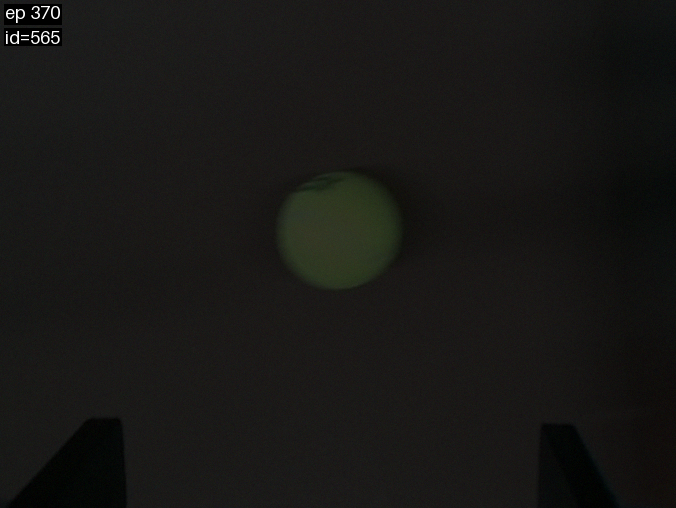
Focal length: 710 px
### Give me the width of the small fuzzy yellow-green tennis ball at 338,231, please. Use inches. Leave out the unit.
2.8

